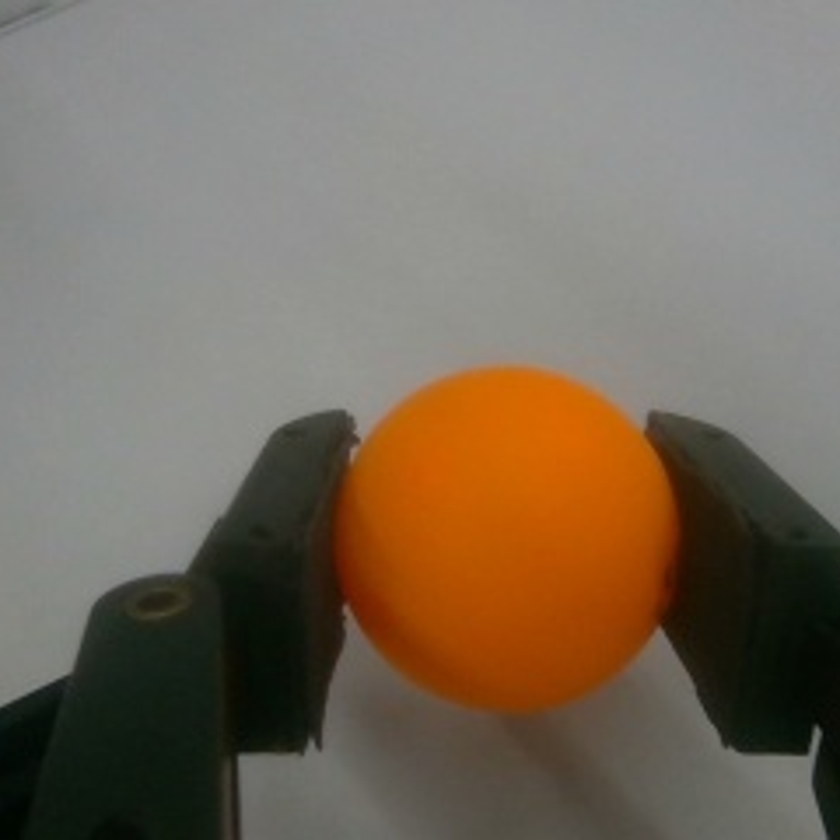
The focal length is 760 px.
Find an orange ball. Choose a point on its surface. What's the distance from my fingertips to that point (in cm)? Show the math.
Where the fingertips would meet: at (489, 464), depth: about 11.2 cm
Orange ball: at (505, 537), depth: about 7.2 cm
Forward = object depth - fingertip depth = 7.2 - 11.2 = -4.0 cm
Right of the fingertips: about -0.2 cm
Down from the fingertips: about 0.5 cm
Distance = sqrt(forward^2 + right^2 + down^2) = sqrt((-4.0)^2 + (-0.2)^2 + 0.5^2) = 4.0 cm
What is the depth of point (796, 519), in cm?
7.2
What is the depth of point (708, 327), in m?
0.16
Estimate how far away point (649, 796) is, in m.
0.11
